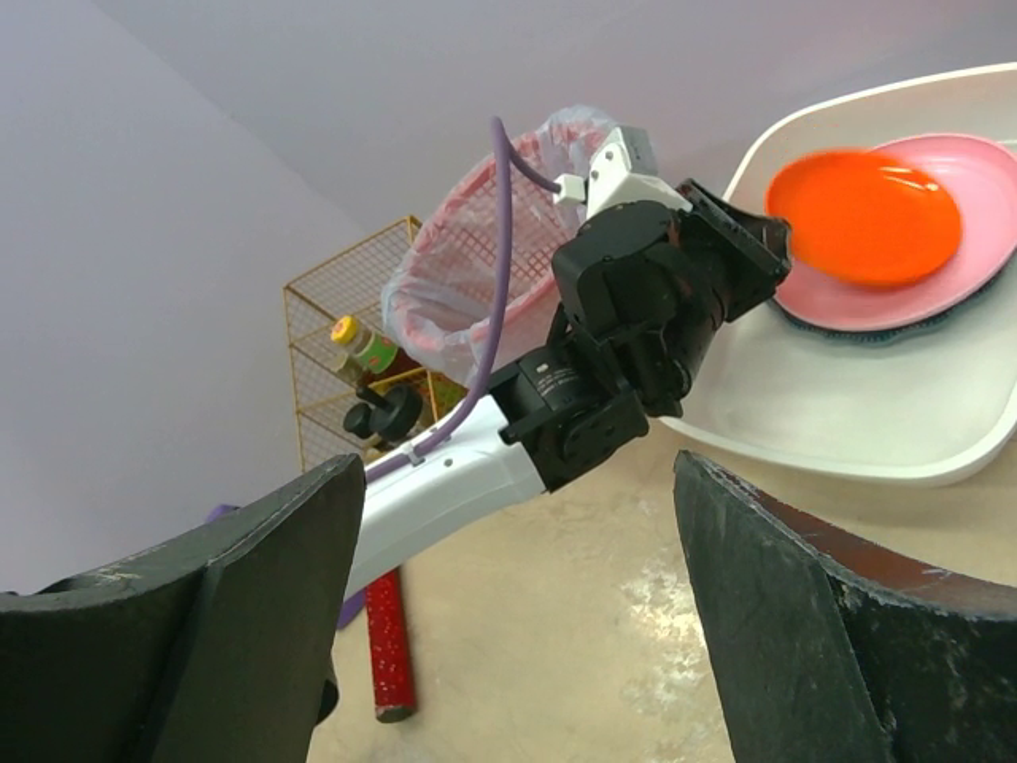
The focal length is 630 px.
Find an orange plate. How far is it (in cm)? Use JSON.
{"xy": [874, 221], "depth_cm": 53.6}
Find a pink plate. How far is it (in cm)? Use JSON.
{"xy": [976, 167], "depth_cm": 49.3}
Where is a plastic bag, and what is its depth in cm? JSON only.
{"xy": [439, 294], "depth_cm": 64.3}
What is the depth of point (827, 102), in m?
0.580
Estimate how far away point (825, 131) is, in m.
0.593
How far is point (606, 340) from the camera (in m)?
0.341
